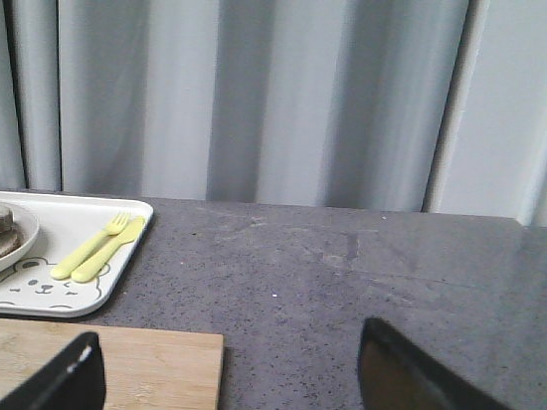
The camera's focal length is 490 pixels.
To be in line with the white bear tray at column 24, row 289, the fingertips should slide 210mm left.
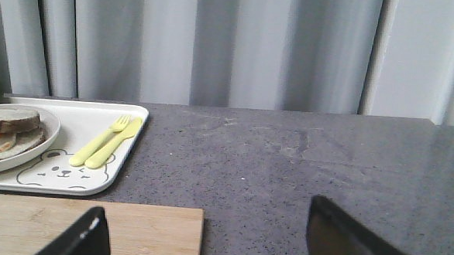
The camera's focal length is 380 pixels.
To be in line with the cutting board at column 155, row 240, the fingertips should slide 52mm left.
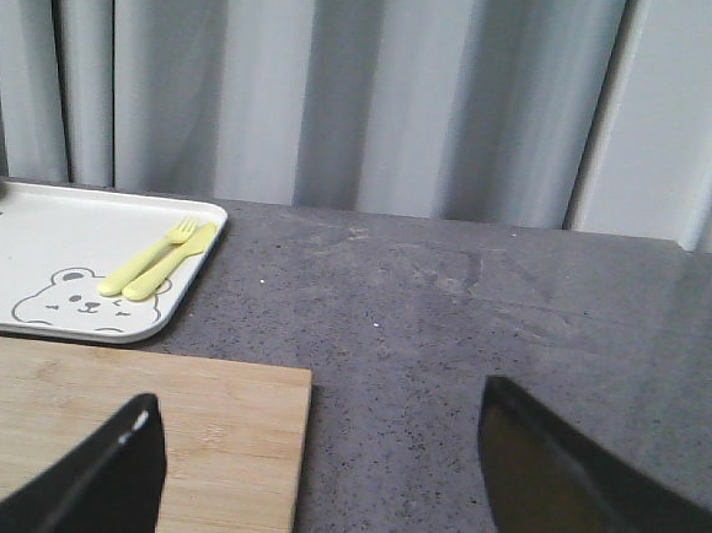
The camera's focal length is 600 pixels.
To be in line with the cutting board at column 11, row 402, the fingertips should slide 189mm left.
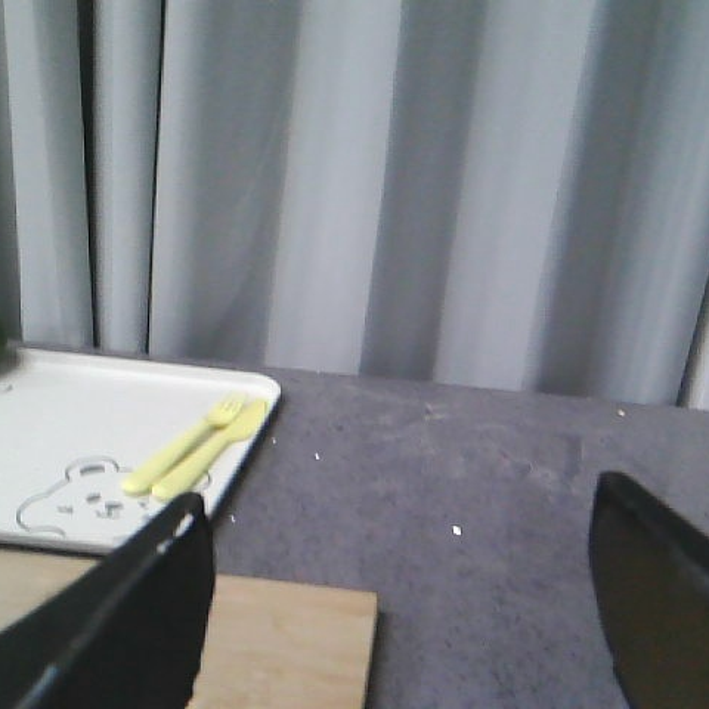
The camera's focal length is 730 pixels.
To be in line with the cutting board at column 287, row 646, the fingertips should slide 59mm left.
